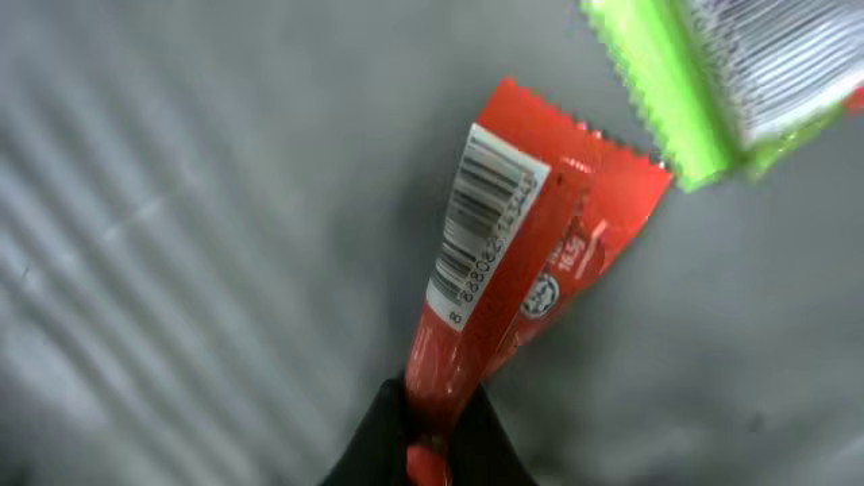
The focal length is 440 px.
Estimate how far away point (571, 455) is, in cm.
10.0
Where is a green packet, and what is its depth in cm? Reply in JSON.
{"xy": [743, 68], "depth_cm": 6.2}
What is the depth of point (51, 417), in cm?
10.7
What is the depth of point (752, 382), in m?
0.092
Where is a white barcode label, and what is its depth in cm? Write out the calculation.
Location: (500, 181)
Endpoints: (431, 307), (512, 145)
Size in the image = sqrt((512 - 431)^2 + (307 - 145)^2) = 181 px
Real size ≈ 3.4 cm
Distance from the camera = focal length * real size / size in the image = 440 * 3.4 / 181 = 8.3 cm
